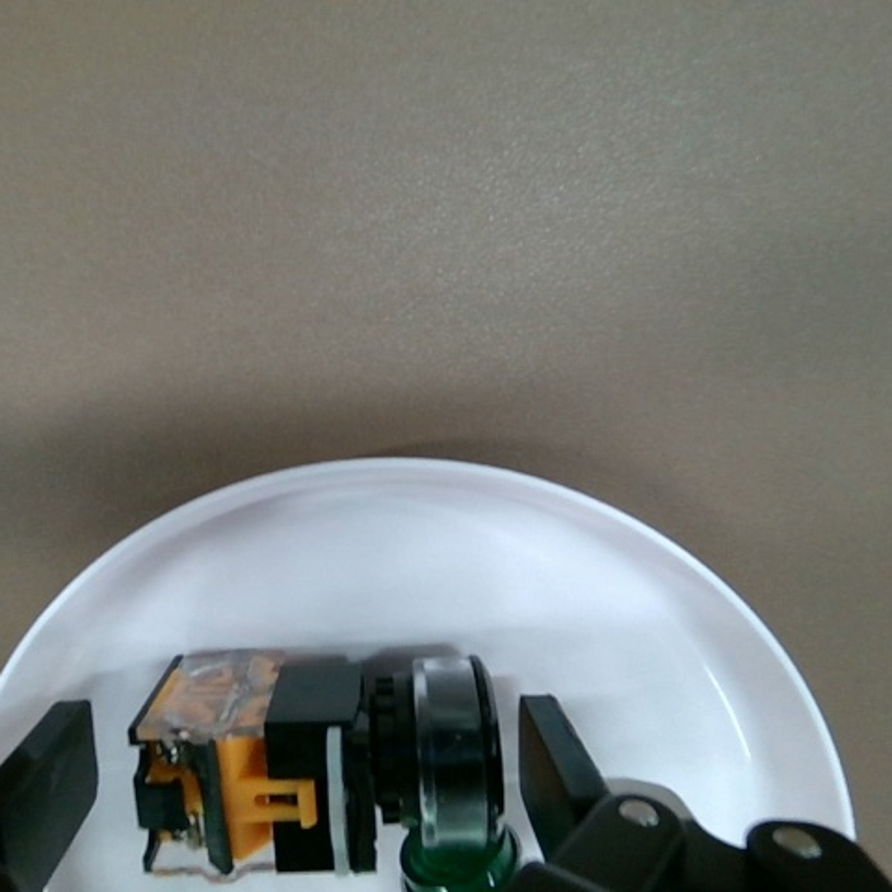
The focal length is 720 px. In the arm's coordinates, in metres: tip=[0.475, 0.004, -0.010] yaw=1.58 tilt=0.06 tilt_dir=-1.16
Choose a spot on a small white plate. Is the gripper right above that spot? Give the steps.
Small white plate: at (498, 539)
Where the gripper would land: (305, 710)
Error right in the picture: about 0.041 m
Error up in the picture: about 0.043 m
Picture right, in the arm's axes = (cos(yaw), sin(yaw)) = (cos(1.58), sin(1.58)) = (-0.009, 1.000)
Picture up, in the arm's axes = (-sin(yaw), cos(yaw)) = (-1.000, -0.009)
Move = error right * picture right + error up * picture up = 0.041 * (-0.009, 1.000) + 0.043 * (-1.000, -0.009) = (-0.043, 0.041) m
Target = tip + move = (0.475, 0.004) + (-0.043, 0.041) = (0.432, 0.045) m
Length of the move = sqrt((-0.043)^2 + 0.041^2) = 0.059 m
Lined up (within 0.02 m)? 0.059 >= 0.02, so no
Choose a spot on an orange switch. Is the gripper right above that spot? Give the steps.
Orange switch: at (266, 762)
Where the gripper would land: (305, 710)
Error right in the picture: about -0.003 m
Error up in the picture: about 0.008 m (measured in the arm's xy plane; from this camera angle, the point appears below the landing spot)
Picture right, in the arm's axes = (cos(yaw), sin(yaw)) = (cos(1.58), sin(1.58)) = (-0.009, 1.000)
Picture up, in the arm's axes = (-sin(yaw), cos(yaw)) = (-1.000, -0.009)
Move = error right * picture right + error up * picture up = -0.003 * (-0.009, 1.000) + 0.008 * (-1.000, -0.009) = (-0.008, -0.003) m
Target = tip + move = (0.475, 0.004) + (-0.008, -0.003) = (0.467, 0.001) m
Length of the move = sqrt((-0.008)^2 + (-0.003)^2) = 0.009 m
Lined up (within 0.02 m)? 0.009 < 0.02, so yes
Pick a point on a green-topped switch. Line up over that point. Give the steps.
Green-topped switch: at (458, 865)
Where the gripper would land: (305, 710)
Error right in the picture: about 0.033 m
Error up in the picture: about -0.023 m
Picture right, in the arm's axes = (cos(yaw), sin(yaw)) = (cos(1.58), sin(1.58)) = (-0.009, 1.000)
Picture up, in the arm's axes = (-sin(yaw), cos(yaw)) = (-1.000, -0.009)
Move = error right * picture right + error up * picture up = 0.033 * (-0.009, 1.000) + (-0.023) * (-1.000, -0.009) = (0.023, 0.033) m
Target = tip + move = (0.475, 0.004) + (0.023, 0.033) = (0.498, 0.037) m
Length of the move = sqrt(0.023^2 + 0.033^2) = 0.040 m
Lined up before moving (within 0.02 m)? 0.040 >= 0.02, so no
